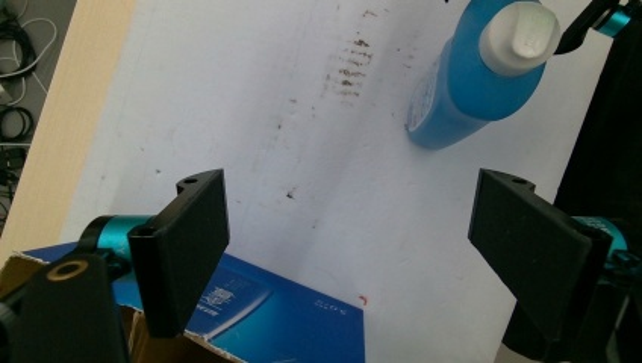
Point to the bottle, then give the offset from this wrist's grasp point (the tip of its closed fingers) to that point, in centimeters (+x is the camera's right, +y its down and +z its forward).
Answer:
[470,83], offset (7.4, -6.2, 7.0)

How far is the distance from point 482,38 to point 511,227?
119 millimetres

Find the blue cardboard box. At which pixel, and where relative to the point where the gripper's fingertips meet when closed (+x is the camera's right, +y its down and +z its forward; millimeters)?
(288,318), offset (-36, 103, 150)

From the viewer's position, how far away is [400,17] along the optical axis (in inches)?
13.64

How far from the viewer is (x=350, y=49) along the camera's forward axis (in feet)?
1.152

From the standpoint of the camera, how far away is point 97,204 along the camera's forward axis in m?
0.376

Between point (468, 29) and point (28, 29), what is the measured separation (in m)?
1.545

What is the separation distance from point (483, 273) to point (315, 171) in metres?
0.203

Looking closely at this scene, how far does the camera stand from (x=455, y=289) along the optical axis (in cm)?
33.8

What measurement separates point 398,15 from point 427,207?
20.5 centimetres

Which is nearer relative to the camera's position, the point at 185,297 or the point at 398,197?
the point at 185,297

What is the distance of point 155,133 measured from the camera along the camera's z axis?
14.61 inches

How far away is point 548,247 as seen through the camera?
0.251ft

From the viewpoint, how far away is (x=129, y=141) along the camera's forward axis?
1.227ft

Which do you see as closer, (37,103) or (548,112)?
(548,112)

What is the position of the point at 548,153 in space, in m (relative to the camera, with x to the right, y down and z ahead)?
(0.231, -0.028, 0.331)

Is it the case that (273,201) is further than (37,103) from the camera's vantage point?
No

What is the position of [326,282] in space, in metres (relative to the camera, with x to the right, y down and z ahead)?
(0.005, 0.107, 0.349)

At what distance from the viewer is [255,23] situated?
1.188ft
